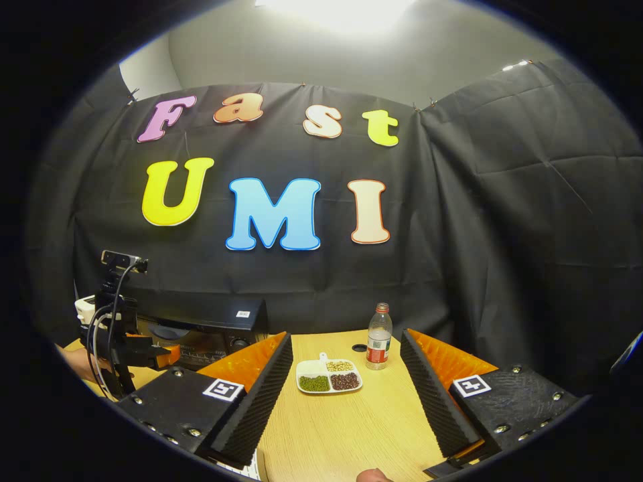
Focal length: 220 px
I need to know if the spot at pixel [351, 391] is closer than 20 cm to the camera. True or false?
False
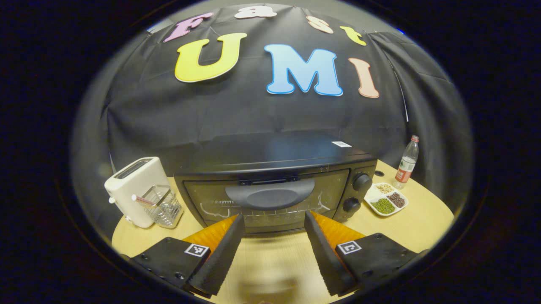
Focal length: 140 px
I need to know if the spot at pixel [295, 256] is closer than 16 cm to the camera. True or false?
False
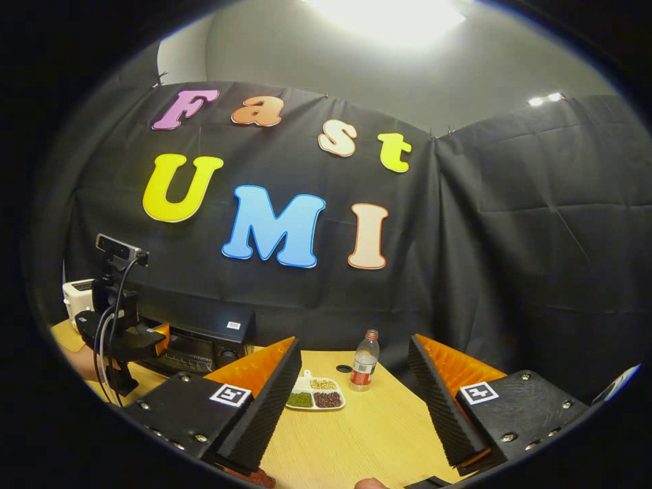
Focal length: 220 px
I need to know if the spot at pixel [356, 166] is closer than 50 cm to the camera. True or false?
False
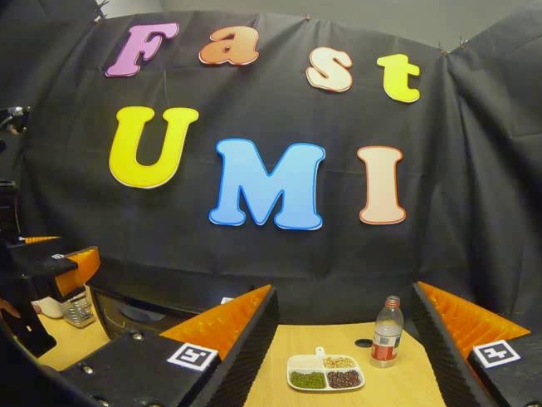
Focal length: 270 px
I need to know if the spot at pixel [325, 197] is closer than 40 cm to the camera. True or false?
False
